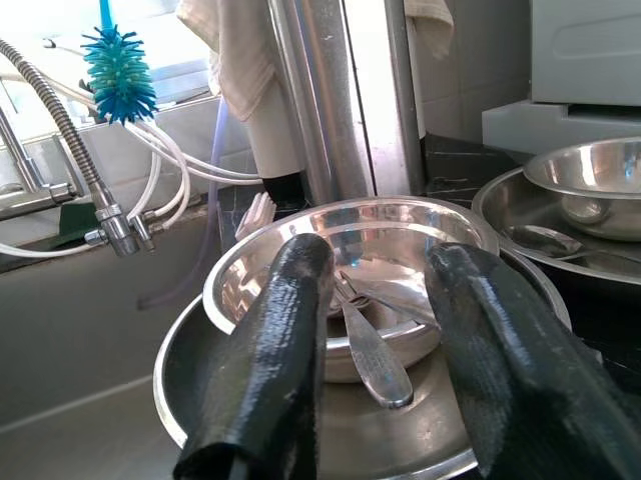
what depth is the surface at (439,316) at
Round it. 0.09 m
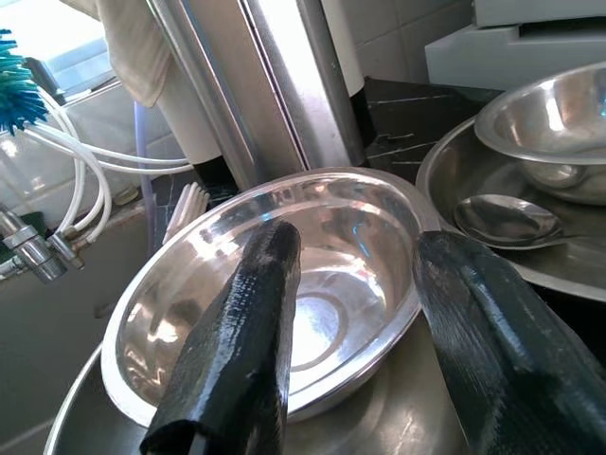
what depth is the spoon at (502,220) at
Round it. 0.19 m
